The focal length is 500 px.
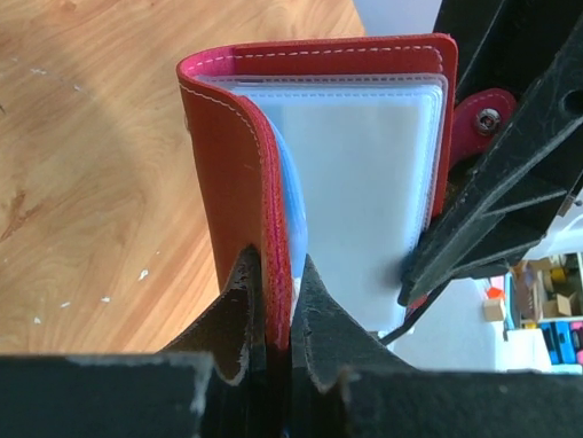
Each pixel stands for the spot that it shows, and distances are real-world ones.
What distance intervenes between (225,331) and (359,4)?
0.65m

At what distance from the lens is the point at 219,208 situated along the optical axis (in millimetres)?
136

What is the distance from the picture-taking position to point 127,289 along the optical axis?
0.805 feet

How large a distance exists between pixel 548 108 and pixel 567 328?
4.45m

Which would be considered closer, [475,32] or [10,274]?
[475,32]

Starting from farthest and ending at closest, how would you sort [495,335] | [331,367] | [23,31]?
[495,335] > [23,31] > [331,367]

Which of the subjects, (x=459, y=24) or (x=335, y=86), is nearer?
(x=335, y=86)

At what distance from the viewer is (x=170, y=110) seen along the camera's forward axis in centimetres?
29.3

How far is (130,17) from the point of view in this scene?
0.28 m

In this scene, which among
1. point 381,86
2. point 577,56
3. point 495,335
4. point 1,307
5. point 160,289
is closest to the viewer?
point 381,86

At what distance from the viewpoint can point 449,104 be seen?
12.8cm

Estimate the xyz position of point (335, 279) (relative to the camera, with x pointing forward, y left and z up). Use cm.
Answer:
(15.1, -1.3, -1.8)

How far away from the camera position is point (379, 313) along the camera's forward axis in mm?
159

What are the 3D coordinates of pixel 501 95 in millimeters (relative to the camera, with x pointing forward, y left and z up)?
(166, -70, 41)

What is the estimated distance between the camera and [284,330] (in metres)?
0.09

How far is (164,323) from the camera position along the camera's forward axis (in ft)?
0.86

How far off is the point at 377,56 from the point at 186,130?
20.0 centimetres

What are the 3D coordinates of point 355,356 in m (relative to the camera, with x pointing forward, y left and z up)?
(0.077, -0.010, -0.021)

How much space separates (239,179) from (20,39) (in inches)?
6.49

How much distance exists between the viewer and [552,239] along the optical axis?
15.93 inches

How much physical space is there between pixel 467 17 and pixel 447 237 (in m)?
0.07

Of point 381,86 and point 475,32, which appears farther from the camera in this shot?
point 475,32

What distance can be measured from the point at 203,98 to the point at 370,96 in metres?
0.04
